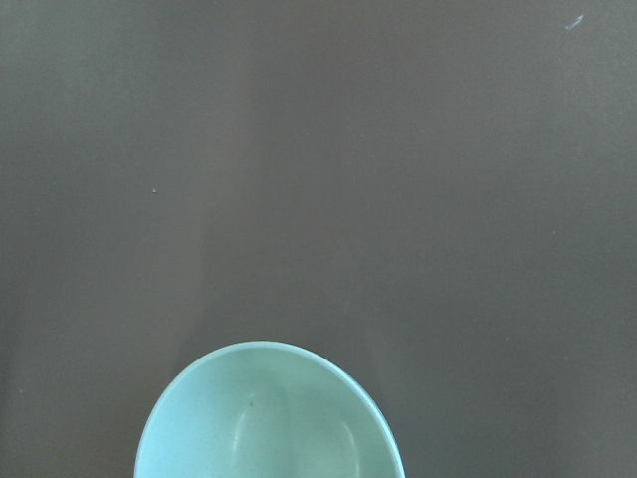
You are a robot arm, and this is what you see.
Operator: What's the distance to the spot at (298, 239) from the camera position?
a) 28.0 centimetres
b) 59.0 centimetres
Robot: a
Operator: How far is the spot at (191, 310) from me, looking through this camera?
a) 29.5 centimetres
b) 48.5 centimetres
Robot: a
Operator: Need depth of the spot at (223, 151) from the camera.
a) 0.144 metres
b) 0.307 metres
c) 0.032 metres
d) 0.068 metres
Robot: b
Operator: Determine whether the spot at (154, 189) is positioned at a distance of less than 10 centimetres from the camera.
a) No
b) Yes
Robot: a
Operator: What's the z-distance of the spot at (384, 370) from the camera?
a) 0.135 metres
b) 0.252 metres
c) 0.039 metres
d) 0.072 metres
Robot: b
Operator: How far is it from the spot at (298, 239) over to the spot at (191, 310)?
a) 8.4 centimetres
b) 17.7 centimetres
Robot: a
